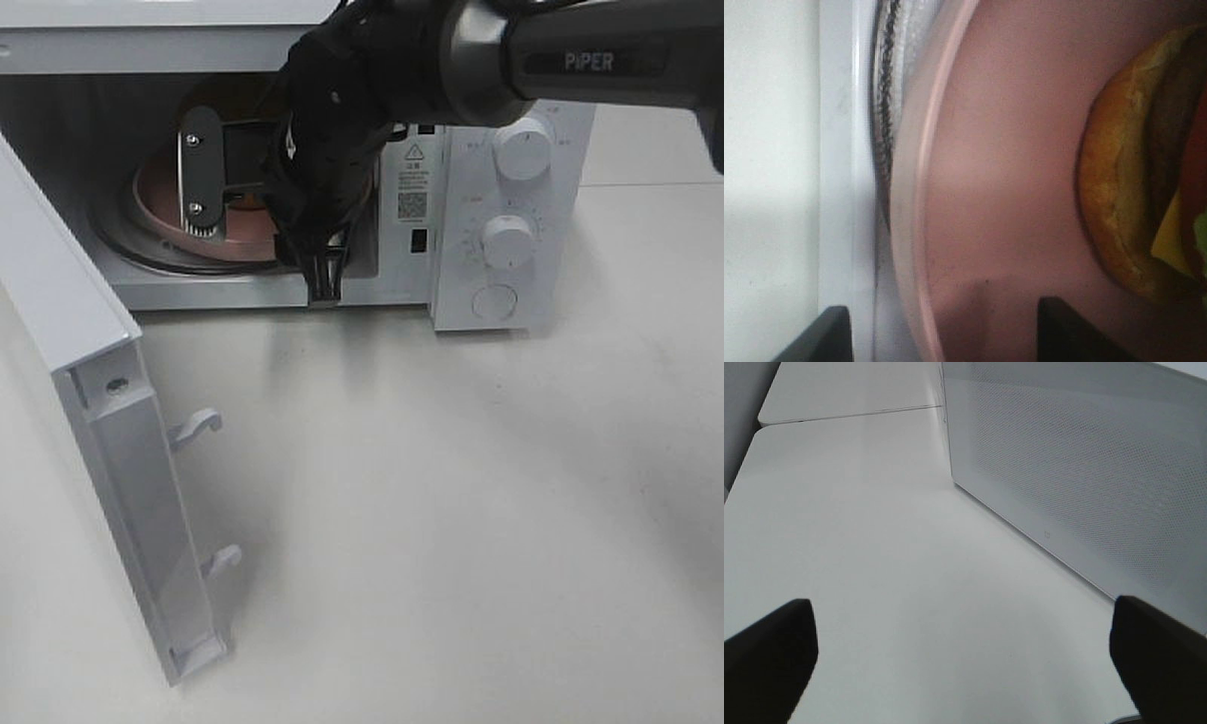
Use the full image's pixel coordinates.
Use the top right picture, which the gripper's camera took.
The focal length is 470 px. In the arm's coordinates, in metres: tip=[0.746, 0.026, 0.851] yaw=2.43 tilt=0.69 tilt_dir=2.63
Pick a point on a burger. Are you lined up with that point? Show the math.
Burger: pixel (1159, 171)
Spot straight below the gripper: (858, 285)
Gap right in the image ~ 0.095 m
Gap up in the image ~ 0.033 m
Image right, in the arm's axes = (cos(yaw), sin(yaw)) = (cos(2.43), sin(2.43)) = (-0.757, 0.653)
Image up, in the arm's axes = (-sin(yaw), cos(yaw)) = (-0.653, -0.757)
Move = gap right * image right + gap up * image up = 0.095 * (-0.757, 0.653) + 0.033 * (-0.653, -0.757) = (-0.093, 0.037) m
New position = tip + move = (0.746, 0.026) + (-0.093, 0.037) = (0.653, 0.063) m
Length of the move = sqrt((-0.093)**2 + 0.037**2) = 0.100 m
Lined up (within 0.02 m)? 0.100 >= 0.02, so no
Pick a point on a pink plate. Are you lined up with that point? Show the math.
Pink plate: pixel (1007, 190)
Spot straight below the gripper: (858, 285)
Gap right in the image ~ 0.052 m
Gap up in the image ~ 0.027 m
Image right, in the arm's axes = (cos(yaw), sin(yaw)) = (cos(2.43), sin(2.43)) = (-0.757, 0.653)
Image up, in the arm's axes = (-sin(yaw), cos(yaw)) = (-0.653, -0.757)
Move = gap right * image right + gap up * image up = 0.052 * (-0.757, 0.653) + 0.027 * (-0.653, -0.757) = (-0.057, 0.014) m
New position = tip + move = (0.746, 0.026) + (-0.057, 0.014) = (0.689, 0.040) m
Length of the move = sqrt((-0.057)**2 + 0.014**2) = 0.059 m
Lined up (within 0.02 m)? 0.059 >= 0.02, so no
